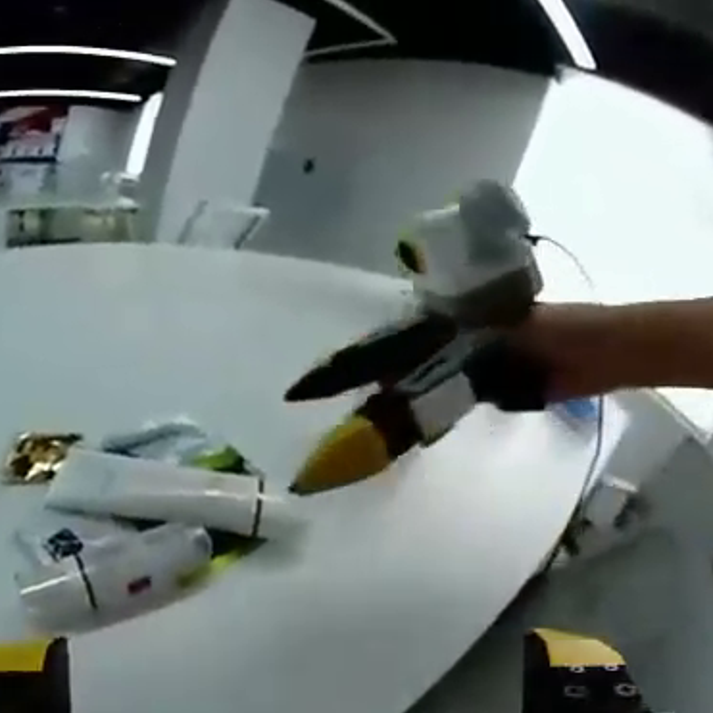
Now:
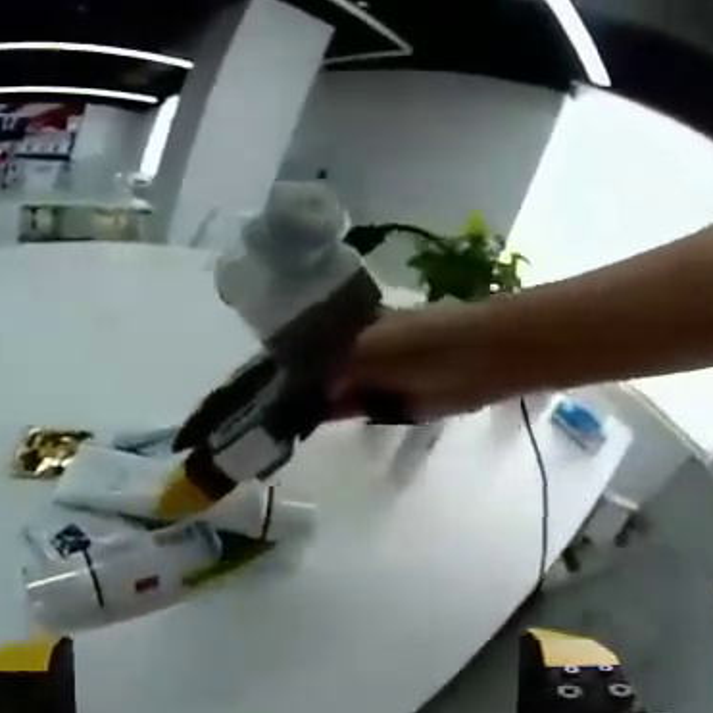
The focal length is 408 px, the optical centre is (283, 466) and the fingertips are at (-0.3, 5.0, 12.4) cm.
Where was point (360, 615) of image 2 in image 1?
[356, 609]
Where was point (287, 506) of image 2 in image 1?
[277, 502]
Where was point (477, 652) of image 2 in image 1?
[480, 636]
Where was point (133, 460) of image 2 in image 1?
[122, 461]
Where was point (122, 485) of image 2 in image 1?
[113, 487]
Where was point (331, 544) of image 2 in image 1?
[326, 540]
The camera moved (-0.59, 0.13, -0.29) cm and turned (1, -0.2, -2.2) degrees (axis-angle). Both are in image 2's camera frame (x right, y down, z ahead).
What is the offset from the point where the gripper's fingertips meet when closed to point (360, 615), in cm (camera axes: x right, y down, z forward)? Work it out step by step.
Match in image 1: (356, 609)
Lens distortion: small
Corrected for the turn = (356, 609) rotated by (-1, 0.2, 2.2) degrees = (352, 620)
Disparity in x = 352 − 360 = -8 px, too small to triangulate
Depth ≈ 27.0 cm
Right of the camera ≈ 5.4 cm
Down from the camera ≈ 10.5 cm
From the fingertips = (right, down, depth) − fingertips = (5.4, 10.5, 27.0) − (-0.3, 5.0, 12.4) = (5.7, 5.5, 14.6) cm
Between the fingers? no
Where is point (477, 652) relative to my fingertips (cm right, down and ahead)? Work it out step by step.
Match in image 1: (480, 636)
Lens distortion: too large to triangulate
Depth ≈ 26.6 cm
Right of the camera ≈ 15.1 cm
Down from the camera ≈ 14.4 cm
From the fingertips = (right, down, depth) − fingertips = (15.1, 14.4, 26.6) − (-0.3, 5.0, 12.4) = (15.4, 9.4, 14.2) cm
Between the fingers? no
